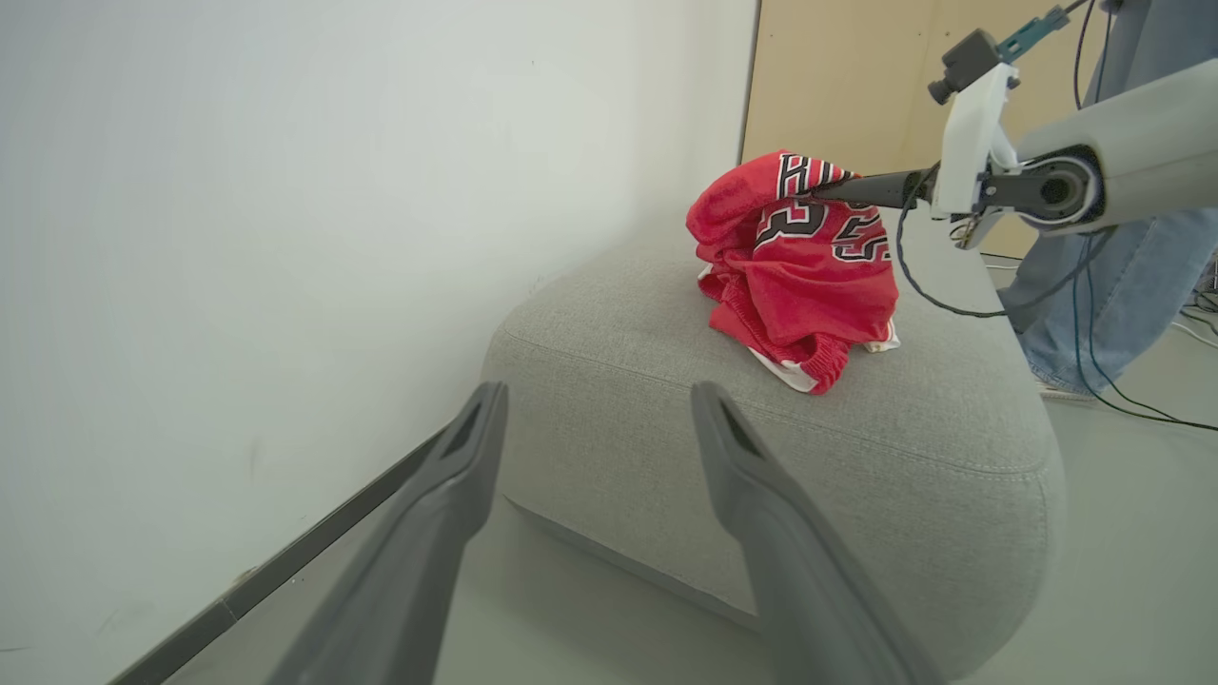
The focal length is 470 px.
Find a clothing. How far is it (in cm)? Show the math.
Position in the image: (799, 286)
Edge pixels: (763, 156), (829, 389)
Span in the image = √((829 − 763)² + (389 − 156)²) = 242 px
Physical span ≈ 20.4 cm
Depth = focal length × physical span ÷ span in the image = 470 × 20.4 ÷ 242 = 39.6 cm
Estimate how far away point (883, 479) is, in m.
0.355
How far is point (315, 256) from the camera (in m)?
0.571
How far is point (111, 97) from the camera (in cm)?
37.3
